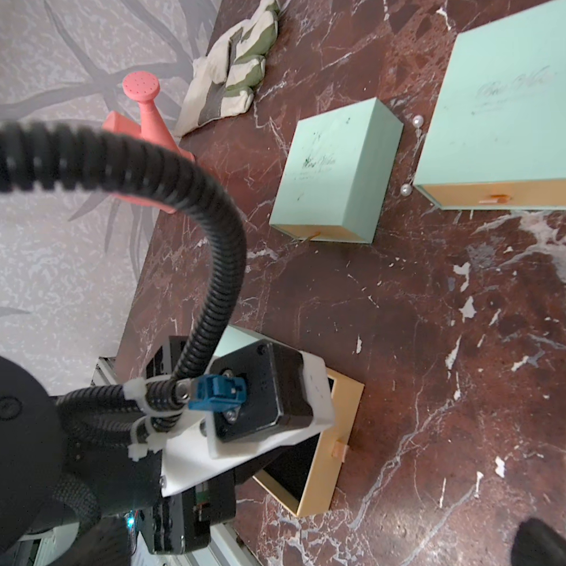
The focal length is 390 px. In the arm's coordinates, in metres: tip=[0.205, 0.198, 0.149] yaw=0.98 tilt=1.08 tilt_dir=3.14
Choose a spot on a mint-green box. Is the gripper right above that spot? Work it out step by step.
Mint-green box: pixel (543, 75)
Where the gripper would land: (529, 504)
Gap right in the image ≈ 0.052 m
Gap up in the image ≈ 0.184 m
Image right, in the arm's axes = (cos(yaw), sin(yaw)) = (cos(0.98), sin(0.98)) = (0.557, 0.830)
Image up, in the arm's axes = (-sin(yaw), cos(yaw)) = (-0.830, 0.557)
Move = gap right · image right + gap up · image up = 0.052 · (0.557, 0.830) + 0.184 · (-0.830, 0.557) = (-0.124, 0.146) m
New position = tip + move = (0.205, 0.198) + (-0.124, 0.146) = (0.081, 0.344) m
Distance to move = √((-0.124)² + 0.146²) = 0.192 m
Lined up (within 0.02 m)? 0.192 ≥ 0.02, so no
